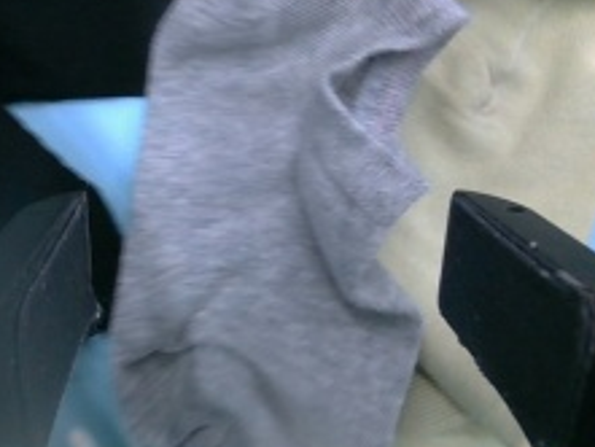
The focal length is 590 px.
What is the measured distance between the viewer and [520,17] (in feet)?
0.55

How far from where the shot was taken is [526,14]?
16.7cm

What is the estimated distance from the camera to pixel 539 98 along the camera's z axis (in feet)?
0.55

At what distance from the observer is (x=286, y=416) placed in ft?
0.46

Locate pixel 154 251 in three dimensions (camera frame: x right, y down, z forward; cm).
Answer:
(-3.6, 0.7, 14.5)

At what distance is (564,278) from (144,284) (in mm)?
99

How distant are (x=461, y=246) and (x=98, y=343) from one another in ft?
0.34

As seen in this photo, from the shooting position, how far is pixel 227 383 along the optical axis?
0.14 metres

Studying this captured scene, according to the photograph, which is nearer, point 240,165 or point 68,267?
point 68,267

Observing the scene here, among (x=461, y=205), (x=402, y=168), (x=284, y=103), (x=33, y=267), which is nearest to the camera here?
(x=33, y=267)

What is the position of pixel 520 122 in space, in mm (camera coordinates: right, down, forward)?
(60, -28, 168)

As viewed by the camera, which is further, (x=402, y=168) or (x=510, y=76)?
(x=510, y=76)

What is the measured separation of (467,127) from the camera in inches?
6.61

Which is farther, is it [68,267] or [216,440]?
[216,440]

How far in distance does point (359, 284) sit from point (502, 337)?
0.05m

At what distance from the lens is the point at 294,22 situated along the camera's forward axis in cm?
14.2

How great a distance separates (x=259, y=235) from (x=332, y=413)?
0.04m

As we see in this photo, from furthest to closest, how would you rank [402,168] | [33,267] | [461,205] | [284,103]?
[284,103], [402,168], [461,205], [33,267]

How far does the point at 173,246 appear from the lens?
145mm

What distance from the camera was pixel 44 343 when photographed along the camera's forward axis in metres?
0.07

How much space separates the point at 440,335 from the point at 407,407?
0.03 m

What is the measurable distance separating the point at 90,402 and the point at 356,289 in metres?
0.08

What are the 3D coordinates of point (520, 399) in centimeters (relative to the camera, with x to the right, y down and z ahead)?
(3.0, 2.4, 8.6)
